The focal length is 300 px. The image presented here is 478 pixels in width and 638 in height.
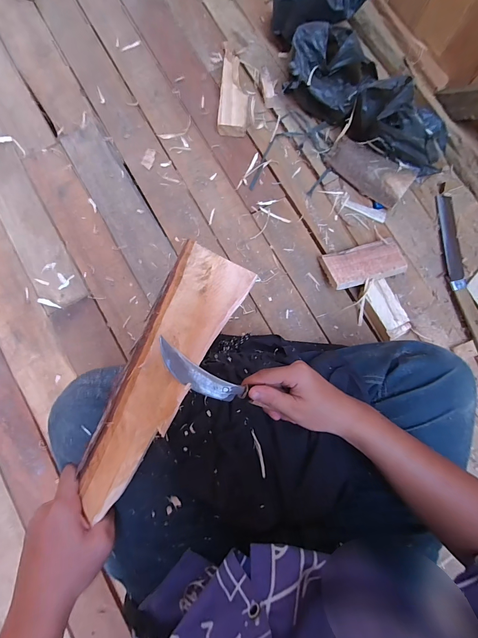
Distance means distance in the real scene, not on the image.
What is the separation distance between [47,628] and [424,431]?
1.421 ft

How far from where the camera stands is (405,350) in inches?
16.64

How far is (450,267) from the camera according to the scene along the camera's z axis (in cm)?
59.4

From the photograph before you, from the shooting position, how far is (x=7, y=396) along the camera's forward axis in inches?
22.16

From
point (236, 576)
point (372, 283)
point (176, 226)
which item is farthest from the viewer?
point (176, 226)

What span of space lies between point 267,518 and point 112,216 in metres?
0.597

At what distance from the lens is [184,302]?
31.7 centimetres

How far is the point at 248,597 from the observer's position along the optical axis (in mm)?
279

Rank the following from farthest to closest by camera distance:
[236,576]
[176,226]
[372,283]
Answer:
[176,226] > [372,283] > [236,576]

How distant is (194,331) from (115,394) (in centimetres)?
11.1

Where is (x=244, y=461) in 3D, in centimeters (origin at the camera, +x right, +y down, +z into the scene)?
(0.6, 16.5, 34.3)

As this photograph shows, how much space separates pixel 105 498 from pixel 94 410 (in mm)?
91

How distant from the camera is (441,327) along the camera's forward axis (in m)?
0.588

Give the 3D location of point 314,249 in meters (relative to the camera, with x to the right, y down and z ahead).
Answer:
(0.155, -0.143, 0.611)

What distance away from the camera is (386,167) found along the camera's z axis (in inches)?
23.72

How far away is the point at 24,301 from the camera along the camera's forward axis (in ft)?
1.929

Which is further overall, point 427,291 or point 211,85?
point 211,85

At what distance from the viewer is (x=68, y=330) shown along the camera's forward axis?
0.579 meters

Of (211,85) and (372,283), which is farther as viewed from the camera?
(211,85)

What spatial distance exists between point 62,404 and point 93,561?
0.512 ft

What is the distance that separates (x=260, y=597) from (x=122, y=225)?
2.032 ft

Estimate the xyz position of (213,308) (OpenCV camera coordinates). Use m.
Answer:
(-0.027, -0.011, 0.311)

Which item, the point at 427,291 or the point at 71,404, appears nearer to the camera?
the point at 71,404
